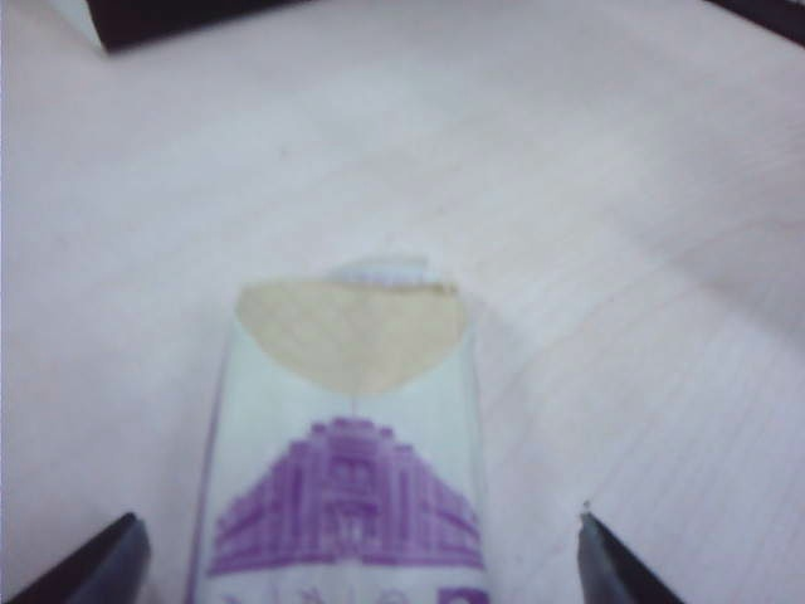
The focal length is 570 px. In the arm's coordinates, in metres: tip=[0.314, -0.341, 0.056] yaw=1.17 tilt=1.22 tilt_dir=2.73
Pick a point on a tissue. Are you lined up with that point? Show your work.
Tissue: pixel (354, 332)
Going straight down, the gripper lands at: (357, 532)
Offset right in the image ≈ -0.005 m
Offset up in the image ≈ 0.039 m
Image right, in the arm's axes = (cos(yaw), sin(yaw)) = (cos(1.17), sin(1.17)) = (0.390, 0.921)
Image up, in the arm's axes = (-sin(yaw), cos(yaw)) = (-0.921, 0.390)
Move = offset right × image right + offset up × image up = -0.005 × (0.390, 0.921) + 0.039 × (-0.921, 0.390) = (-0.038, 0.011) m
New position = tip + move = (0.314, -0.341) + (-0.038, 0.011) = (0.276, -0.330) m
Distance to move = √((-0.038)² + 0.011²) = 0.040 m
Lined up (within 0.02 m)? 0.040 ≥ 0.02, so no
